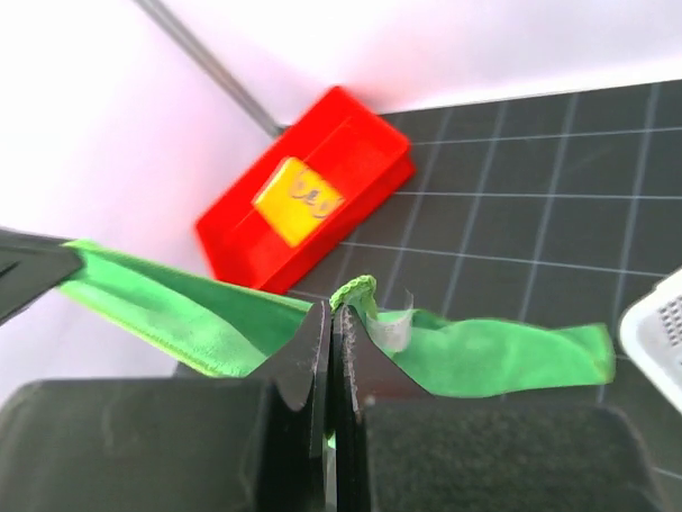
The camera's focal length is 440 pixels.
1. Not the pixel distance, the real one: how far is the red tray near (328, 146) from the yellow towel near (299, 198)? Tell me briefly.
Somewhere around 14.8 cm.
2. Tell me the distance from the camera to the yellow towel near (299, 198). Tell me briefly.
About 90.3 cm.
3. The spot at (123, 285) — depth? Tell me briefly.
Around 24.0 cm.
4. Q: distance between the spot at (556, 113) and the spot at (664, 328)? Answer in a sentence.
I'd say 39.8 cm.
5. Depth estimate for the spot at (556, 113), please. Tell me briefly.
Roughly 69.8 cm.
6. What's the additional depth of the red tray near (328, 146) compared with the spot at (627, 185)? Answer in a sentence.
Depth difference is 37.6 cm.
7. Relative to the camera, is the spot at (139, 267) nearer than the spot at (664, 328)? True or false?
true
